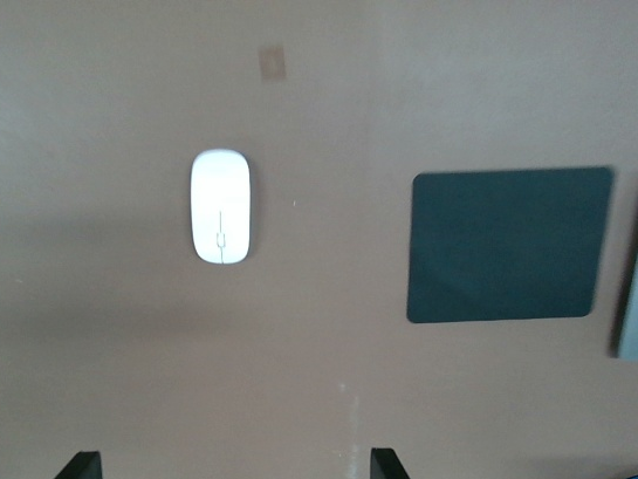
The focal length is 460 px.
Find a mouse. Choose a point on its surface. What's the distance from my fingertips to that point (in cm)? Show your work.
Where the fingertips would meet: pixel (238, 457), depth ≈ 16.4 cm
Mouse: pixel (220, 172), depth ≈ 44.6 cm
Ahead = object depth − fingertip depth = 44.6 − 16.4 = 28.2 cm
Right of the fingertips ≈ -3.5 cm
Down from the fingertips ≈ -17.4 cm
Straight-line distance = √(ahead² + right² + down²) = √(28.2² + (-3.5)² + (-17.4)²) = 33.3 cm
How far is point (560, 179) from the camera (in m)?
0.457
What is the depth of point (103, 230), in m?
0.471
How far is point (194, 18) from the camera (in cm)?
41.3
